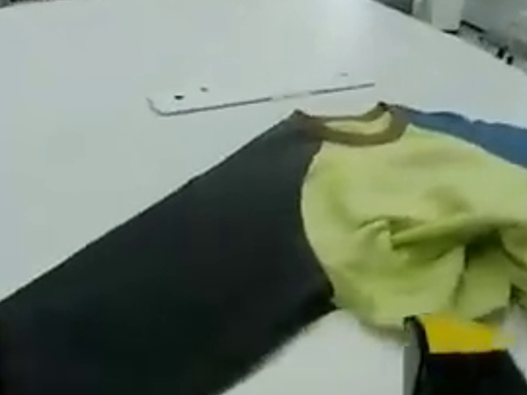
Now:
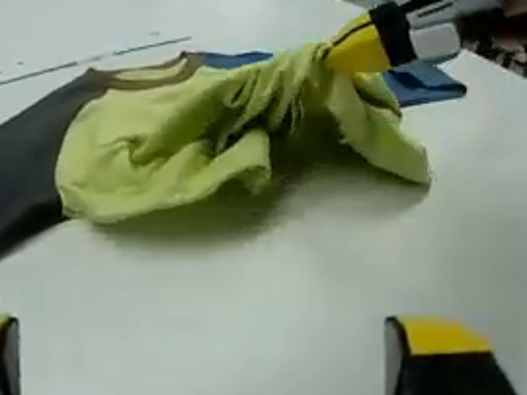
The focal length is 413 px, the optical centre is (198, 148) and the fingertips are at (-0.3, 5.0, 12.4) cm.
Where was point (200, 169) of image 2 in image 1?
[467, 265]
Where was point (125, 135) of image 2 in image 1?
[387, 214]
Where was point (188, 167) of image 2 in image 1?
[462, 263]
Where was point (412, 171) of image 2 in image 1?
out of view
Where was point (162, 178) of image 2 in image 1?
[438, 272]
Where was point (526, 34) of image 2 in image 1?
out of view
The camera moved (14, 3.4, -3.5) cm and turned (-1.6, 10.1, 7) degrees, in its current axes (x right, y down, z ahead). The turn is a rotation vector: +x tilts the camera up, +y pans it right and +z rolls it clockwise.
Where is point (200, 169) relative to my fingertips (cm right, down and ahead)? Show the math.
In image 1: (467, 265)
Lens distortion: too large to triangulate
Estimated depth ≈ 27.1 cm
Right of the camera = (x - centre x) · depth / focal length = (200 - 198) · 27.1 / 413 = 0.1 cm
Down from the camera = (y - centre y) · depth / focal length = (169 - 148) · 27.1 / 413 = 1.4 cm
From the fingertips = (right, down, depth) - fingertips = (0.1, 1.4, 27.1) - (-0.3, 5.0, 12.4) = (0.4, -3.6, 14.7) cm
Between the fingers? no
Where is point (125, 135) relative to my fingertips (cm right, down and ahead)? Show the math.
In image 1: (387, 214)
Lens distortion: significant, but it mostly cancels in the depth
Corrected for the turn = (387, 214) rotated by (1.6, -10.1, -7) degrees = (310, 181)
Parallax in x = 310 - 125 = 185 px
Pixels from centre = 310 - 198 = 112 px
Depth = (focal length · move right - pixels from centre · move ahead) / parallax = (413 · 14 - 112 · (-3.5)) / 185 = (5782 - (-392)) / 185 = 6174 / 185 = 33.4 cm
Right of the camera = (x - centre x) · depth / focal length = (125 - 198) · 33.4 / 413 = -5.9 cm
Down from the camera = (y - centre y) · depth / focal length = (135 - 148) · 33.4 / 413 = -1.1 cm
From the fingertips = (right, down, depth) - fingertips = (-5.9, -1.1, 33.4) - (-0.3, 5.0, 12.4) = (-5.6, -6.1, 21.0) cm
Between the fingers? no
